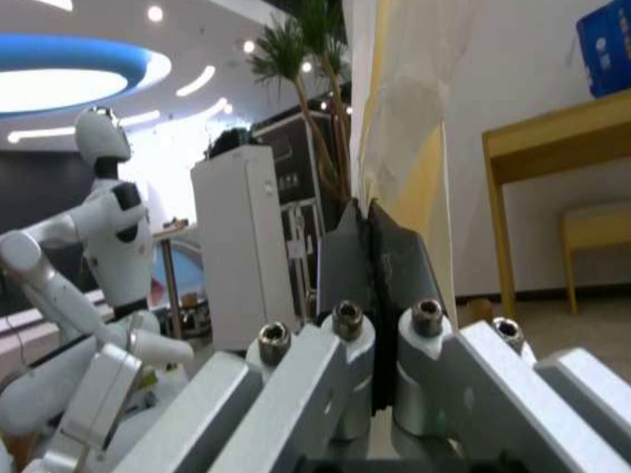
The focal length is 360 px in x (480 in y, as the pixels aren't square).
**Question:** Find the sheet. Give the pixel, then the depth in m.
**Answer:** <397, 69>, 0.13 meters

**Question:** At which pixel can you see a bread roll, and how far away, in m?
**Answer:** not in this picture

